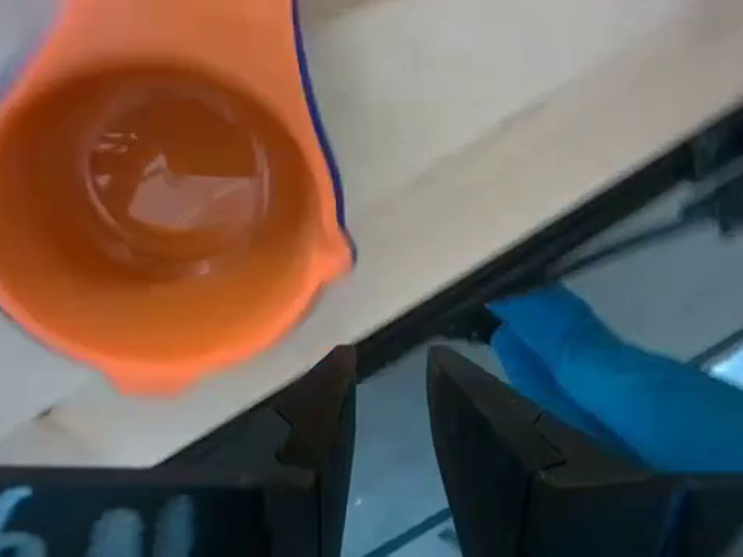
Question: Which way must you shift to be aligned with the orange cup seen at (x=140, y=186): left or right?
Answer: Left.

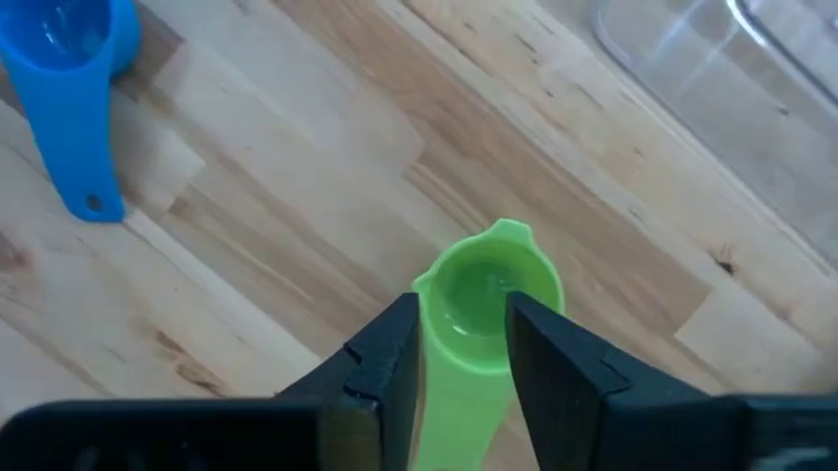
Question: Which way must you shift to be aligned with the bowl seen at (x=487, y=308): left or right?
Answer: Right.

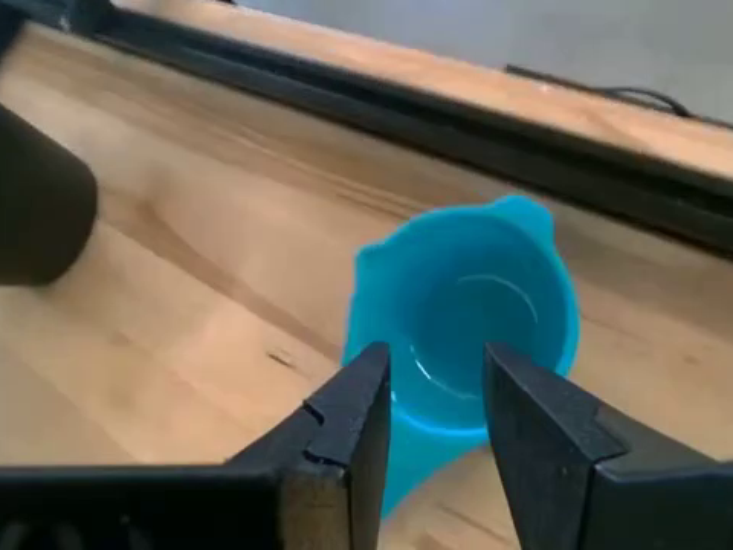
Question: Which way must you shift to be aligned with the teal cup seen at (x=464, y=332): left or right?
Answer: Right.

